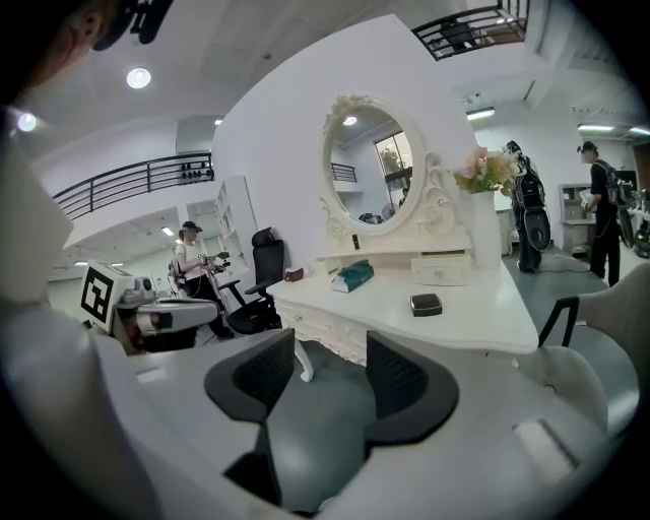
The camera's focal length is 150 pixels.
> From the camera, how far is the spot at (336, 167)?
about 772 millimetres
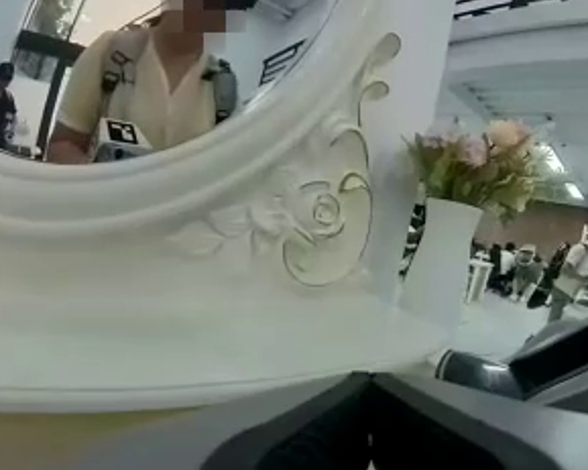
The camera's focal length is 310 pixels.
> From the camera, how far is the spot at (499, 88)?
about 2427 millimetres
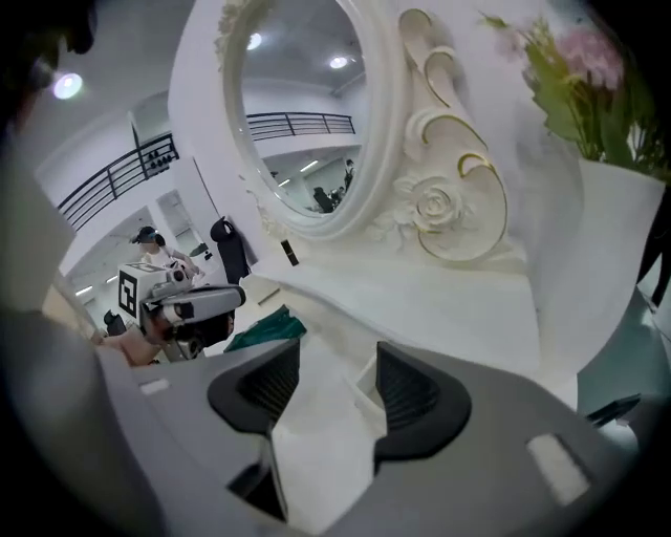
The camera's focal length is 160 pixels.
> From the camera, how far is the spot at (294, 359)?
about 85 millimetres
